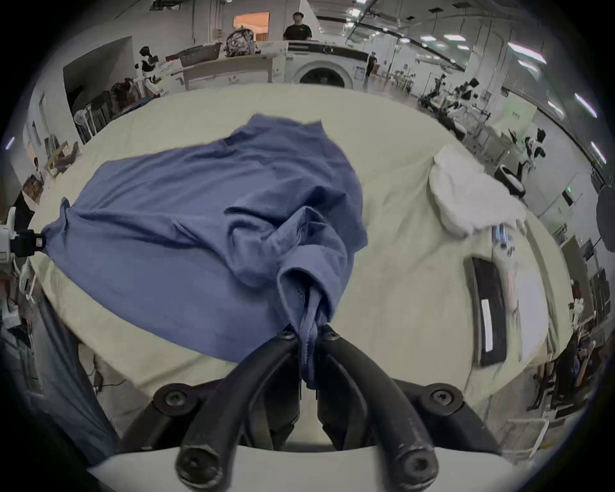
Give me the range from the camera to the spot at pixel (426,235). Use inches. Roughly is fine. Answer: ~8 in.
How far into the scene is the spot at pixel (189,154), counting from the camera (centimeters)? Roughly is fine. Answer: ~23 cm.
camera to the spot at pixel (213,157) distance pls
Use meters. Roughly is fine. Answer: ~0.23 m.
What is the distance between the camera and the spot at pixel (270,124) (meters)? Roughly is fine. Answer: ~0.29 m.
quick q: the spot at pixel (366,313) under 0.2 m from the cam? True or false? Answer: True.
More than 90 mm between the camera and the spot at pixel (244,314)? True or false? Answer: True.
